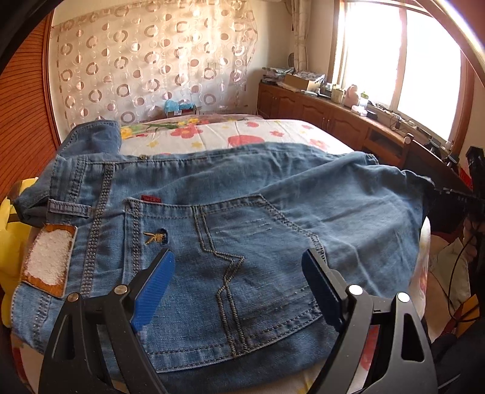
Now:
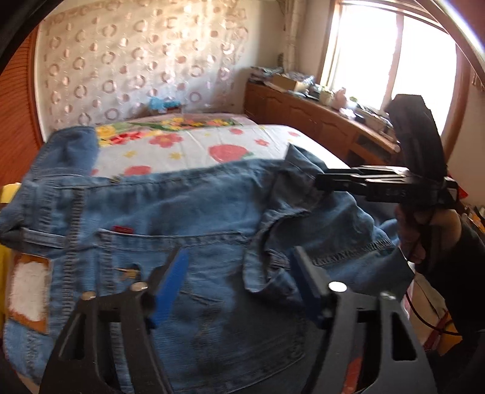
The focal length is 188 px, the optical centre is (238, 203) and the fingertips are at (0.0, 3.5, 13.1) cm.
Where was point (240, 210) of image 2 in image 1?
[260, 185]
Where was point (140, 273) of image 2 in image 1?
[166, 237]
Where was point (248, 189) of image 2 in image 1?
[267, 167]
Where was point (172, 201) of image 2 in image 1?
[197, 175]
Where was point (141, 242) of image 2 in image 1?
[167, 211]
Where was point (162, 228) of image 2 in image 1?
[187, 199]
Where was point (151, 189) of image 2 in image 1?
[177, 166]
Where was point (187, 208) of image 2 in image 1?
[211, 182]
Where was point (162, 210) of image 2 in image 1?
[188, 183]
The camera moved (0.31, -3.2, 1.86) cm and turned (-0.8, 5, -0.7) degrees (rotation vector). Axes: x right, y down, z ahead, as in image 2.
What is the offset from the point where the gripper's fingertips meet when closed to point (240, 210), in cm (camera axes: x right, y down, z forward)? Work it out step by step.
Same point in image 1: (260, 185)
Lens distortion: small
Without the rotation = (260, 185) rotated by (0.8, -5, 0.7) degrees = (244, 183)
Disparity in y = 183 - 210 = -27 px
Pixels from centre = 183 - 203 = -20 px
Depth = (focal length * move down - pixels from centre * move ahead) / disparity = (188 * (-3.2) - (-20) * 1.86) / (-27) = (-601.6 - (-37.2)) / (-27) = -564.4 / (-27) = 20.9 cm
Right of the camera = (x - centre x) * depth / focal length = (240 - 238) * 20.9 / 188 = 0.2 cm
Down from the camera = (y - centre y) * depth / focal length = (210 - 203) * 20.9 / 188 = 0.8 cm
From the fingertips = (right, down, depth) - fingertips = (0.2, 0.8, 20.9) - (0.0, 3.5, 13.1) = (0.2, -2.7, 7.8) cm
Would the fingertips close on that exact spot? no
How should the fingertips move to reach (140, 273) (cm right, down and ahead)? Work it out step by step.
Same point in image 1: (166, 237)
Lens distortion: too large to triangulate
Depth by eye: about 12.9 cm
Right of the camera: about -7.9 cm
Down from the camera: about 5.7 cm
From the fingertips = (right, down, depth) - fingertips = (-7.9, 5.7, 12.9) - (0.0, 3.5, 13.1) = (-7.9, 2.2, -0.2) cm
Would the fingertips close on that exact spot? no
